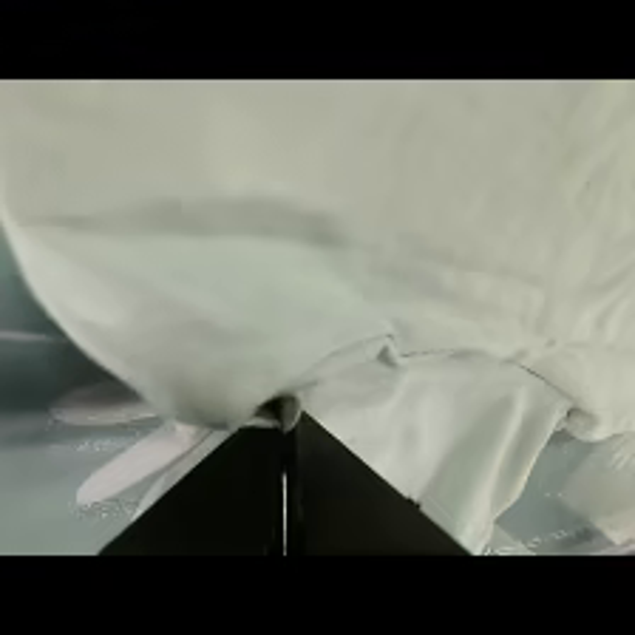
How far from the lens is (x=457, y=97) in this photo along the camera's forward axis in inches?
6.39

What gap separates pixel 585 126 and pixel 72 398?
159mm

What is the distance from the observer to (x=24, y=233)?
0.121m

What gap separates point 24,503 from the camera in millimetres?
155

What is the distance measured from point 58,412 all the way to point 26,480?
20 mm

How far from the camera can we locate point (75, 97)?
0.373ft

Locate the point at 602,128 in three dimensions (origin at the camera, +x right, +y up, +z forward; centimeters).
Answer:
(9.1, 5.9, 20.2)

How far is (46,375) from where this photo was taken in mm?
138

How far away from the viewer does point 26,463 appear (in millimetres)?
148

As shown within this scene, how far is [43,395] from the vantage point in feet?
0.460

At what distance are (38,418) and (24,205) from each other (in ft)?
0.155

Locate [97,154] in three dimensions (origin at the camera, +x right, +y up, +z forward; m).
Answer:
(-0.035, 0.031, 0.121)

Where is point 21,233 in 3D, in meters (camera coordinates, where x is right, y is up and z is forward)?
(-0.049, 0.017, 0.121)

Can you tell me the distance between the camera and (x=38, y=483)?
0.153 meters

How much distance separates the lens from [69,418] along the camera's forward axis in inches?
5.78
